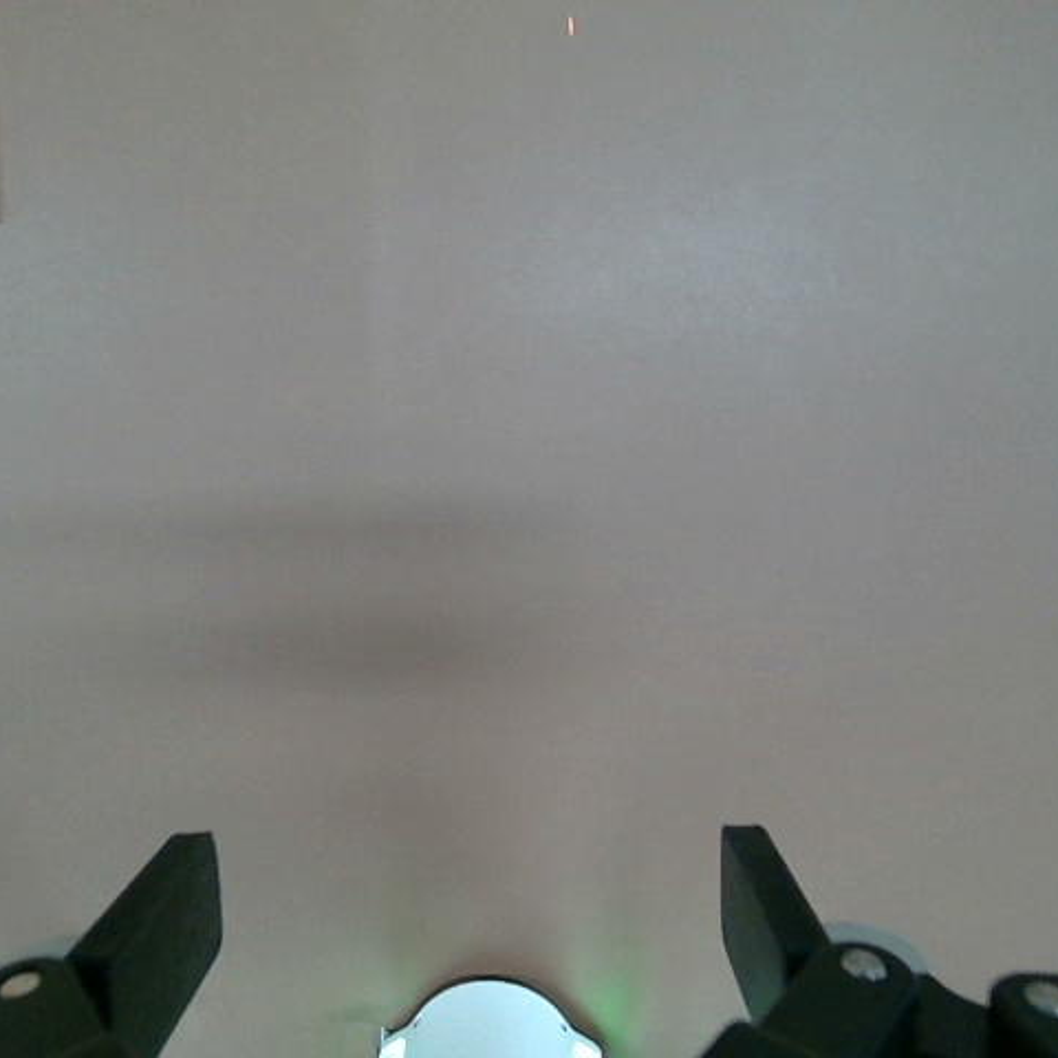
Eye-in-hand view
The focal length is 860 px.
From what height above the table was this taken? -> about 0.632 metres
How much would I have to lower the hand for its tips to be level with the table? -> about 0.483 metres
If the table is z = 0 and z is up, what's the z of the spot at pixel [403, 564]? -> about 0.000 metres
